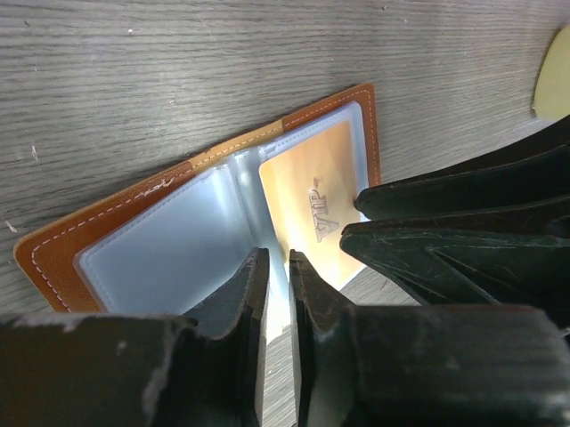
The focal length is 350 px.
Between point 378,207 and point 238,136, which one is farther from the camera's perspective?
point 378,207

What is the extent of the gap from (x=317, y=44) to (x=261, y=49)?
0.029 meters

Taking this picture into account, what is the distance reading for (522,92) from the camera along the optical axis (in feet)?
0.971

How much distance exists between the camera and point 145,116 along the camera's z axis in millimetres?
114

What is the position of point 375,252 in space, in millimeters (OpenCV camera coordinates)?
(37, 15, 146)

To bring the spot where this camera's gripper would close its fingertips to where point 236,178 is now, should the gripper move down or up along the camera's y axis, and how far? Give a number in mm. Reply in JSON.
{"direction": "up", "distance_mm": 32}

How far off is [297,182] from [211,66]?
5.6 cm

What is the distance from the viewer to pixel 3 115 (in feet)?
0.299

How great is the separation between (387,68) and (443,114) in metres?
0.070

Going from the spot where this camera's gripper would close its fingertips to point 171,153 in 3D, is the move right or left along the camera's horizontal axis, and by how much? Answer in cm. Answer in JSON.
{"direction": "left", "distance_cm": 3.7}

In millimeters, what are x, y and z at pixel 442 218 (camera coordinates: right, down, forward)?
(59, 1, 132)

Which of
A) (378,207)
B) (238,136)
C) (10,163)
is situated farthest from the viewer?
(378,207)

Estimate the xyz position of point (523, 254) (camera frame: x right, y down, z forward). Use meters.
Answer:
(0.081, 0.013, 0.118)

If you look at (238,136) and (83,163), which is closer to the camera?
(83,163)

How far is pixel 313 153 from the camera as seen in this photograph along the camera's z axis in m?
0.150

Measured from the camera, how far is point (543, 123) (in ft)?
1.147

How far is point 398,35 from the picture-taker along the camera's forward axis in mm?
178

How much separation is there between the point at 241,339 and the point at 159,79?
0.284 feet

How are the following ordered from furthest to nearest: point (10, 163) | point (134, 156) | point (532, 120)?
1. point (532, 120)
2. point (134, 156)
3. point (10, 163)

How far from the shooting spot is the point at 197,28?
0.379ft

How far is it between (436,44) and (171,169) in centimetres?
17.2

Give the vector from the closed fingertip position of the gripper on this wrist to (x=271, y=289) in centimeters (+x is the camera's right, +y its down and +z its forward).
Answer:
(-0.3, 1.5, 0.9)

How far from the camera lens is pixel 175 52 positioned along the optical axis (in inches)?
4.47

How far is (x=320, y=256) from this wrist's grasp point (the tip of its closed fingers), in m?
0.031

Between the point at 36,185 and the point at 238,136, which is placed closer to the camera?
the point at 36,185

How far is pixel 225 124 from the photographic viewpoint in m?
0.132

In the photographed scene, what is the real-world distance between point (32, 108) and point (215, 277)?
80mm
